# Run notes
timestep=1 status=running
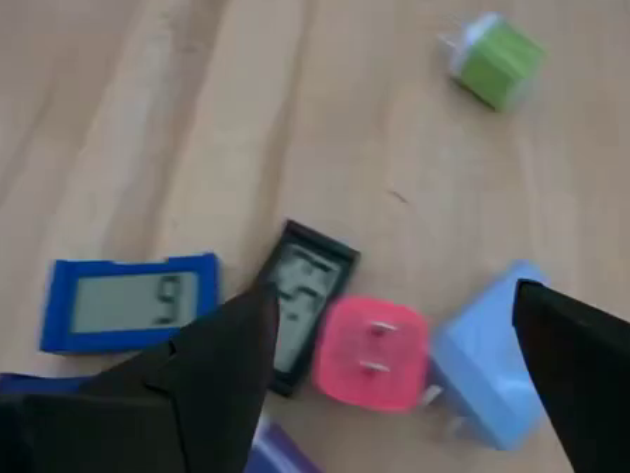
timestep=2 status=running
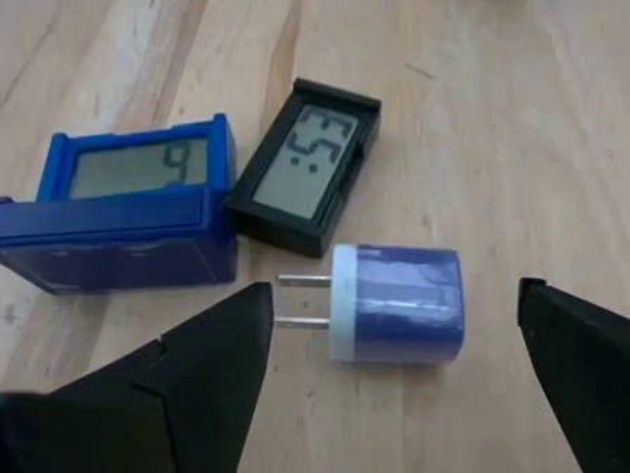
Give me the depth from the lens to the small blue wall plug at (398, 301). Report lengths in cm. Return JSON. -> {"value_cm": 11.6}
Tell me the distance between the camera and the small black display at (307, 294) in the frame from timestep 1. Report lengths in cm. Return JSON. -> {"value_cm": 17.3}
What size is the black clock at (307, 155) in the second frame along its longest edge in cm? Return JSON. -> {"value_cm": 6.2}
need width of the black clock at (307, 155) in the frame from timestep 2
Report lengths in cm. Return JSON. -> {"value_cm": 3.5}
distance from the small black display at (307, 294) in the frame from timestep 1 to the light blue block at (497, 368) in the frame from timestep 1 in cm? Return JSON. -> {"value_cm": 7.3}
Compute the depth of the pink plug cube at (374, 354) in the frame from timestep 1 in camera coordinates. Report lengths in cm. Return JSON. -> {"value_cm": 14.3}
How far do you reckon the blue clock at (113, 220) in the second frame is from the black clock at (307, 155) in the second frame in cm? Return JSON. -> {"value_cm": 6.5}
